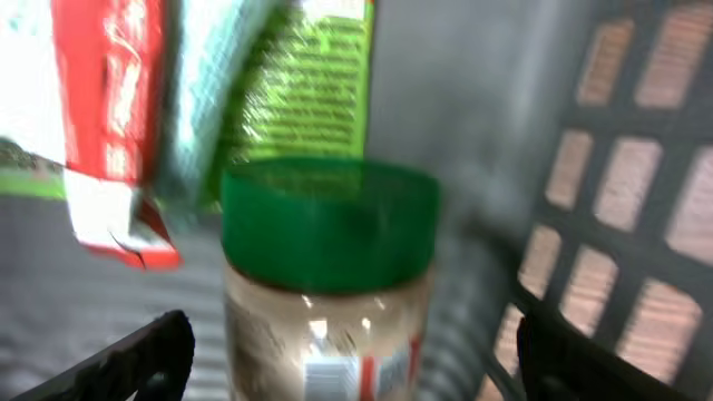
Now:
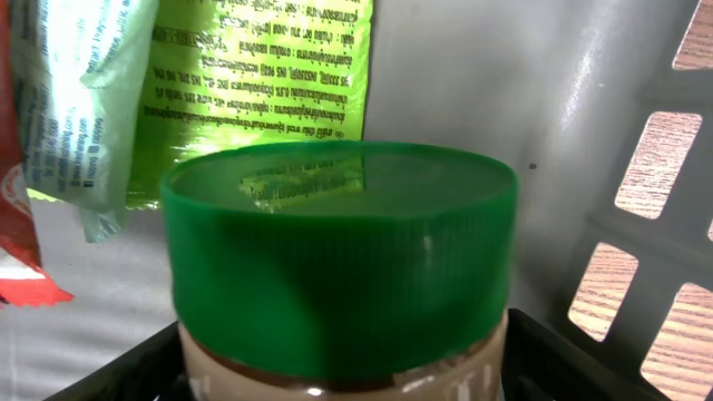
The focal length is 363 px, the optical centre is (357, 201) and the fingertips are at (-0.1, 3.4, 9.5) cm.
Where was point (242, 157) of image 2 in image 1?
[277, 165]
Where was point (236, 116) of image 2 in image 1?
[275, 143]
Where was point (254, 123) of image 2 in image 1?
[287, 146]
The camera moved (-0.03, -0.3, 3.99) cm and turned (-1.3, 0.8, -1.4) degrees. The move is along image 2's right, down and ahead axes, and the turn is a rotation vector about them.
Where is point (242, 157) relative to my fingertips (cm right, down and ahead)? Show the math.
Same point in image 1: (277, 165)
Lens distortion: small
Corrected for the turn = (277, 165) rotated by (1.3, -0.8, 1.4) degrees = (272, 155)
Shift in x = 272 - 242 = 30 px
Pixels from centre = 272 - 357 = -85 px
Depth = (focal length * move right - pixels from centre * move ahead) / shift = (363 * (-0.03) - (-85) * 3.99) / 30 = (-10.89 - (-339.15)) / 30 = 328.26 / 30 = 10.9 cm
Right of the camera = (x - centre x) * depth / focal length = (242 - 357) * 10.9 / 363 = -3.5 cm
Down from the camera = (y - centre y) * depth / focal length = (157 - 201) * 10.9 / 363 = -1.3 cm
Offset = (right, down, depth) - fingertips = (-3.5, -1.3, 10.9) - (-0.1, 3.4, 9.5) = (-3.4, -4.7, 1.4) cm
Is that point where the fingertips would close? no
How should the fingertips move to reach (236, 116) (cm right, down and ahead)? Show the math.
Same point in image 1: (275, 143)
Lens distortion: small
Corrected for the turn = (275, 143) rotated by (1.3, -0.8, 1.4) degrees = (271, 132)
Shift in x = 271 - 236 = 35 px
Pixels from centre = 271 - 357 = -86 px
Depth = (focal length * move right - pixels from centre * move ahead) / shift = (363 * (-0.03) - (-86) * 3.99) / 35 = (-10.89 - (-343.14)) / 35 = 332.25 / 35 = 9.5 cm
Right of the camera = (x - centre x) * depth / focal length = (236 - 357) * 9.5 / 363 = -3.2 cm
Down from the camera = (y - centre y) * depth / focal length = (116 - 201) * 9.5 / 363 = -2.2 cm
Offset = (right, down, depth) - fingertips = (-3.2, -2.2, 9.5) - (-0.1, 3.4, 9.5) = (-3.1, -5.6, 0.0) cm
Is that point where the fingertips would close? no
